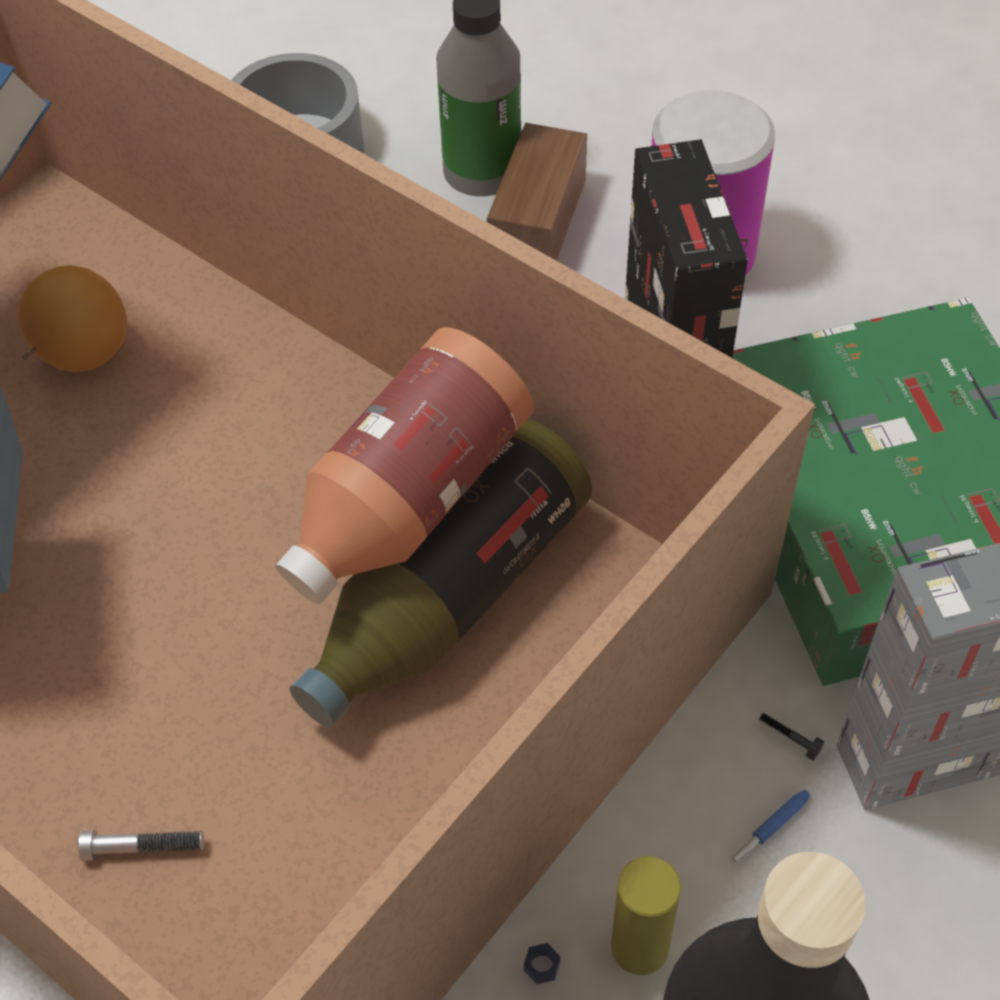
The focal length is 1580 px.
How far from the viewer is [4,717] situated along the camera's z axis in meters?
0.848

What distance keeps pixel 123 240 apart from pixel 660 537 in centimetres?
42.4

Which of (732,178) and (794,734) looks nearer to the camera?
(794,734)

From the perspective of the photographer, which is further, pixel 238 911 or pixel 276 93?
pixel 276 93

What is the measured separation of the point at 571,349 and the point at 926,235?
1.122ft

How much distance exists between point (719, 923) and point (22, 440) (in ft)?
1.643

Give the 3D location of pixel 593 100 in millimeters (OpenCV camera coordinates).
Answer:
(67, -287, 1134)

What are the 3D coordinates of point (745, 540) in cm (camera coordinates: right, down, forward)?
(12.1, 2.0, 77.7)

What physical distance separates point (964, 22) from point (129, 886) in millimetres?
857

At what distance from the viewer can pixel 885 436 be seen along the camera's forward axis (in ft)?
2.889

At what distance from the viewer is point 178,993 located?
0.760 meters

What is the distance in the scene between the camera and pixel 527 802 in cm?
70.2

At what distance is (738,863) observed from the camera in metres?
0.796

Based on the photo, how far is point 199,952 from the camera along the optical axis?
77.1cm

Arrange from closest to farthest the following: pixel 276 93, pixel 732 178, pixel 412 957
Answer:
pixel 412 957, pixel 732 178, pixel 276 93

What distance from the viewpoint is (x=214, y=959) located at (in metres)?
0.769

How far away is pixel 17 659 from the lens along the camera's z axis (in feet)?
2.851
